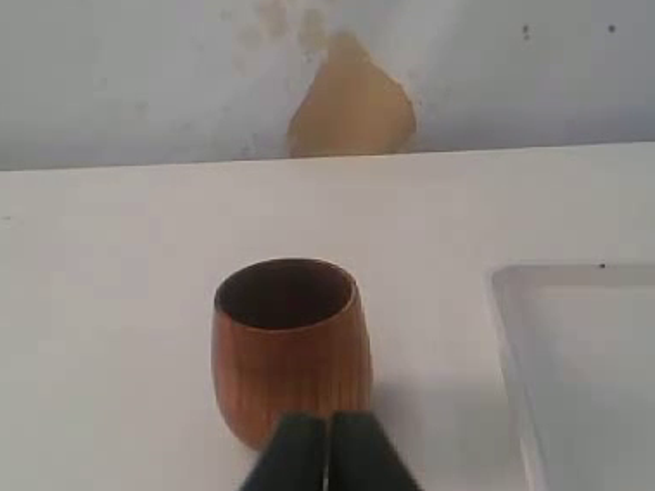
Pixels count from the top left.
Between point [123, 187] and the brown cup @ [289, 350], the lens is nearest to the brown cup @ [289, 350].
The distance from point [642, 353] to the brown cup @ [289, 350] is 21.9 cm.
The distance separating point [462, 287] and point [273, 348] is roughly 21.4 cm.
The depth at point [462, 287] is 54.4 cm.
Looking at point [534, 211] and point [370, 33], the one further back is point [370, 33].
Along the camera's viewing axis, point [273, 348] is 36.1 cm out.
The distance separating point [534, 211] and point [125, 170] is roughly 35.6 cm.
The distance separating point [370, 33] and point [123, 187] is roughly 25.2 cm.
